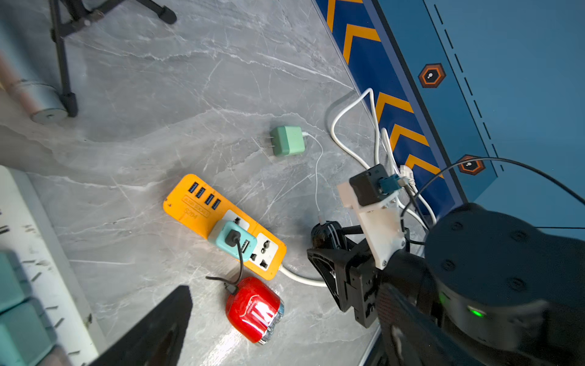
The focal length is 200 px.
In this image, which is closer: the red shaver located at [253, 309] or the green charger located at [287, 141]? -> The red shaver is closest.
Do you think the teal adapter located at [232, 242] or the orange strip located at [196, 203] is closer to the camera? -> I'd say the teal adapter.
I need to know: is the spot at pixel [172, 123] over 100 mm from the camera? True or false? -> true
